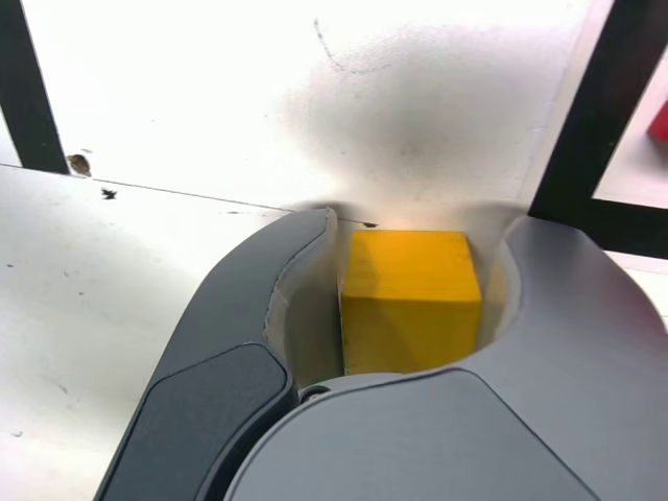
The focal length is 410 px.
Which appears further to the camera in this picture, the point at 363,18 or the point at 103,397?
the point at 103,397

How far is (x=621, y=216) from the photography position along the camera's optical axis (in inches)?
5.33

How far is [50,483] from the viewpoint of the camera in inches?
11.73

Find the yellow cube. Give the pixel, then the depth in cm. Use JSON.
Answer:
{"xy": [410, 303], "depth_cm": 11.7}

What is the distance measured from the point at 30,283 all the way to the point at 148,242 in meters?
0.072

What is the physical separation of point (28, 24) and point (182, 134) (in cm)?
5.6

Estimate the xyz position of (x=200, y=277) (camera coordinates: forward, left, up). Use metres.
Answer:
(0.174, 0.055, -0.011)

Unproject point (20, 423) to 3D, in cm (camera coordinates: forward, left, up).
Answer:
(25.9, 19.9, -11.0)

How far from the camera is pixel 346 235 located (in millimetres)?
153

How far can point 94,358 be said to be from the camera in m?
0.213

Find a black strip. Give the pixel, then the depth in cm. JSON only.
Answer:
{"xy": [26, 94], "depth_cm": 14.1}

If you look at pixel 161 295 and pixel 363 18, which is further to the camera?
pixel 161 295

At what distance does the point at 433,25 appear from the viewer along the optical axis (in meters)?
0.114

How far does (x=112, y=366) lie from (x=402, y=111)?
195 mm

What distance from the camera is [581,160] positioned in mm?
127

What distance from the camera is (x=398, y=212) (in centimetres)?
14.5

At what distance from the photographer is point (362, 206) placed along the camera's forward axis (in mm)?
146

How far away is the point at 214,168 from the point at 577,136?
120 millimetres

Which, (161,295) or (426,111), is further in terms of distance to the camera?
(161,295)
